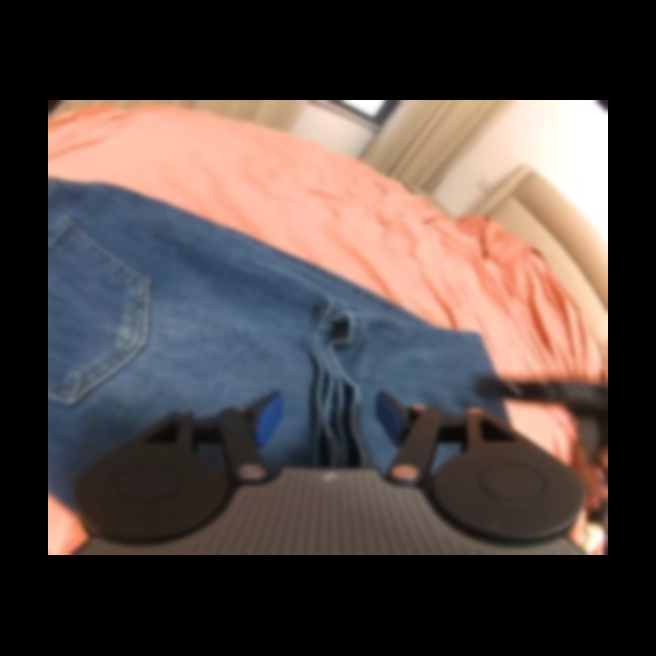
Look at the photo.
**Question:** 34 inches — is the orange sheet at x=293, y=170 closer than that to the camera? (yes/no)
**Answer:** Yes

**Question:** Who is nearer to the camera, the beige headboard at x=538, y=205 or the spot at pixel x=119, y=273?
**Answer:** The spot at pixel x=119, y=273

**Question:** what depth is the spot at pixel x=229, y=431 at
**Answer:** 3.2 inches

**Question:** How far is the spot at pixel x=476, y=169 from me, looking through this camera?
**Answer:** 55.0 inches

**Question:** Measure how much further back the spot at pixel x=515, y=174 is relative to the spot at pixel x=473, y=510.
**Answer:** 40.8 inches

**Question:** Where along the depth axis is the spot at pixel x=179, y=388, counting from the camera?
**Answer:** 5.2 inches

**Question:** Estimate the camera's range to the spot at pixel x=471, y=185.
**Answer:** 57.5 inches

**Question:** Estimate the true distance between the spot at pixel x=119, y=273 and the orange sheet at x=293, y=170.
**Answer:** 16.1 inches

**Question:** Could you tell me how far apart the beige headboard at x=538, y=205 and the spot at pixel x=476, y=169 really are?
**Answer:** 23.2 inches

